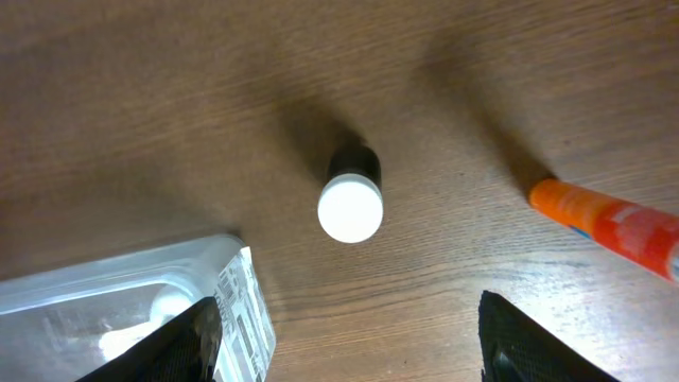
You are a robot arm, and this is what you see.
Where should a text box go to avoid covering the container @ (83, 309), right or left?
Right.
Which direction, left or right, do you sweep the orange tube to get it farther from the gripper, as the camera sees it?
Right.
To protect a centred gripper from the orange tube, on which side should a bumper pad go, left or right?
Right.
